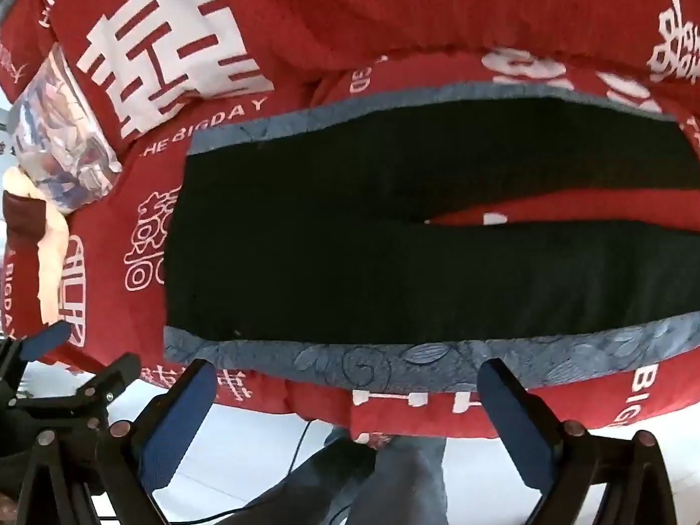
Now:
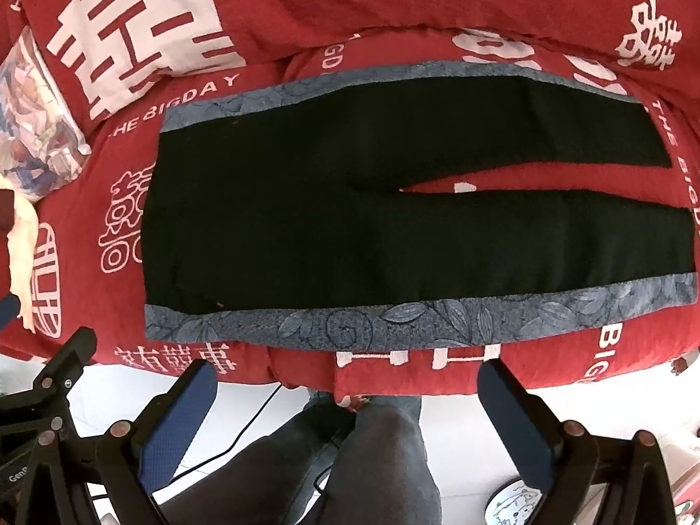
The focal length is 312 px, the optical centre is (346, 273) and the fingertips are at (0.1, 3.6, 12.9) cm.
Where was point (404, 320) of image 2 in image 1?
[424, 361]
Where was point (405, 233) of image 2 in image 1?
[429, 268]
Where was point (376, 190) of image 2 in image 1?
[401, 221]
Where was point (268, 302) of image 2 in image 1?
[285, 333]
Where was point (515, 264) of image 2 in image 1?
[545, 302]
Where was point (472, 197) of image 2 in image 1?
[501, 229]
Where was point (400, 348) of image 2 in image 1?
[419, 390]
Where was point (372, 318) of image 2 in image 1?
[390, 357]
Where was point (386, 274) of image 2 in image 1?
[408, 310]
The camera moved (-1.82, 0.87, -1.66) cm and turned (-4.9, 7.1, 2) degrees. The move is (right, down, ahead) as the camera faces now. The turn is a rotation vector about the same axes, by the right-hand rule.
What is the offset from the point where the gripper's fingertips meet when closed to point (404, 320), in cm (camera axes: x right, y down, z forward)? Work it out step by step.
Match in image 1: (424, 361)
Lens distortion: too large to triangulate
Depth ≈ 31.6 cm
Right of the camera ≈ 6.0 cm
Down from the camera ≈ 4.9 cm
From the fingertips = (right, down, depth) - fingertips = (6.0, 4.9, 31.6) - (0.1, 3.6, 12.9) = (5.9, 1.3, 18.7) cm
Would the fingertips close on that exact spot? no
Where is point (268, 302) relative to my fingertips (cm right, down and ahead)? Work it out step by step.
Match in image 1: (285, 333)
Lens distortion: small
Without the rotation = (285, 333) rotated by (4.9, -7.1, -2) degrees = (246, 310)
Shift in x = 246 - 268 = -22 px
Pixels from centre = 246 - 346 = -100 px
Depth = (focal length × move right - pixels from centre × move ahead) / shift = (312 × (-1.82) - (-100) × (-1.66)) / (-22) = (-567.84 - 166) / (-22) = -733.84 / (-22) = 33.4 cm
Right of the camera ≈ -8.6 cm
Down from the camera ≈ 3.3 cm
From the fingertips = (right, down, depth) - fingertips = (-8.6, 3.3, 33.4) - (0.1, 3.6, 12.9) = (-8.7, -0.3, 20.5) cm
Would the fingertips close on that exact spot? no
